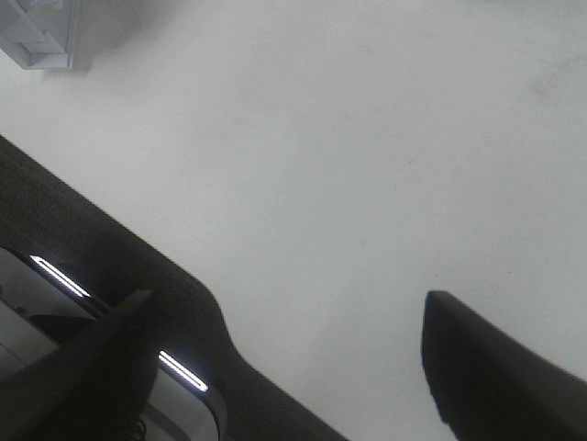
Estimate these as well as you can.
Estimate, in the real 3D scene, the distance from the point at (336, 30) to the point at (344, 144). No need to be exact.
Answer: About 4 inches
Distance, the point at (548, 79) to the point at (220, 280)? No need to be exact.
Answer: About 12 inches
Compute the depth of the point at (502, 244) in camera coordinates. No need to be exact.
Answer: About 13 inches
